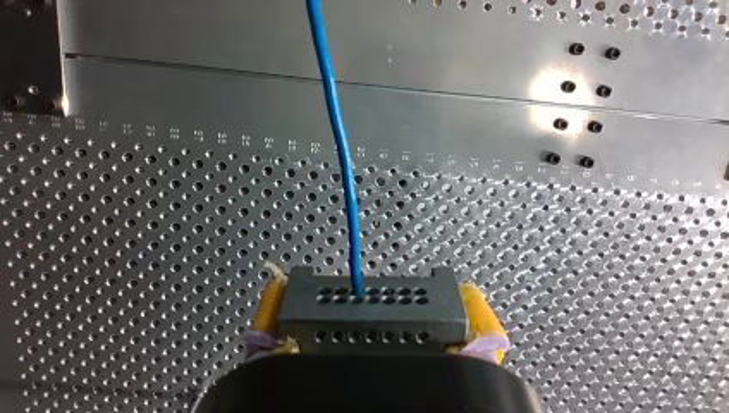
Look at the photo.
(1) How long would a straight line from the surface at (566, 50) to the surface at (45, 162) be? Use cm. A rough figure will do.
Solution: 45 centimetres
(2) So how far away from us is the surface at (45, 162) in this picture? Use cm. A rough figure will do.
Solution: 45 centimetres
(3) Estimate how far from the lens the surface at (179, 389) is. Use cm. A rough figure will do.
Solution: 52 centimetres
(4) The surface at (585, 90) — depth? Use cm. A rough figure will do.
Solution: 43 centimetres
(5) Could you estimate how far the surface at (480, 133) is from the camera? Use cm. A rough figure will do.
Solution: 44 centimetres
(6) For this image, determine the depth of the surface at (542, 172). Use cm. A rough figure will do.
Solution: 46 centimetres
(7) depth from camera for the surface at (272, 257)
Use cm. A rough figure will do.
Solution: 48 centimetres
